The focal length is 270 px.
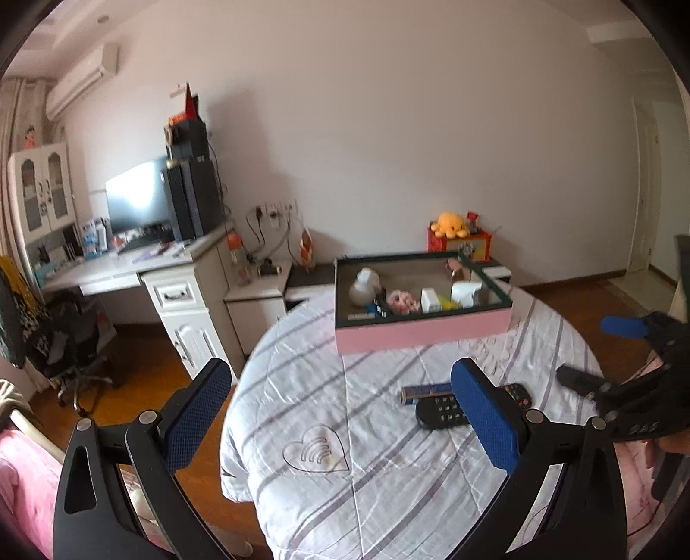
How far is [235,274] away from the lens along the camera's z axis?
49.49 inches

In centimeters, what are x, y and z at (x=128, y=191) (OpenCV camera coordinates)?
(-121.1, -52.9, 111.0)

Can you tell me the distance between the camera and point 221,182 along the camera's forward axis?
129.1cm

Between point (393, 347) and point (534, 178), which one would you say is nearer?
point (393, 347)

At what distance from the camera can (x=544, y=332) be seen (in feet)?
1.108

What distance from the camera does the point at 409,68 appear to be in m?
1.062

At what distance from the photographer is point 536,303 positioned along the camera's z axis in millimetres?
415

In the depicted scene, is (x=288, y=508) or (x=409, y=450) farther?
(x=409, y=450)

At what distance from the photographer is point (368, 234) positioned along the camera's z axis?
1.458 meters

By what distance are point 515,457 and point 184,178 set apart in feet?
4.176

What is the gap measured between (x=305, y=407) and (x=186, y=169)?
111.3cm

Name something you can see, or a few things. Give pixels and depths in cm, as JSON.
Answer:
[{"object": "round tabletop", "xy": [302, 487], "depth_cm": 19.6}]

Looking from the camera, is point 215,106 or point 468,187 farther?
point 468,187

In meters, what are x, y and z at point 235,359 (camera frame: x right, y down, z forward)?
(-0.514, 0.380, 1.222)

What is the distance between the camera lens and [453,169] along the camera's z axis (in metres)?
1.310

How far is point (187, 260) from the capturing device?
90.8 cm

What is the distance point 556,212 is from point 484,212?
70.8cm

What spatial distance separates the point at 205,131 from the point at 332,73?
2.378ft
